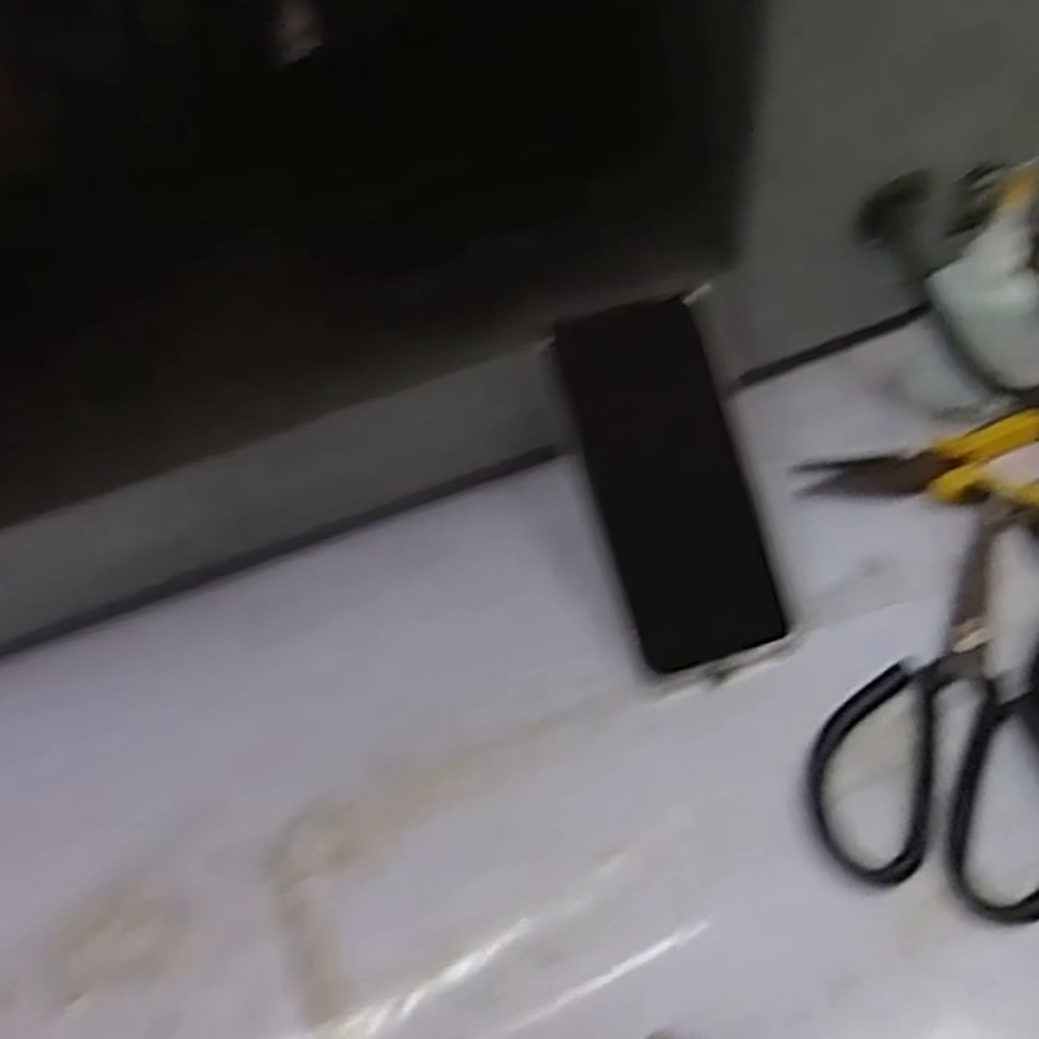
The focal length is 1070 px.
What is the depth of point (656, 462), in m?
0.455
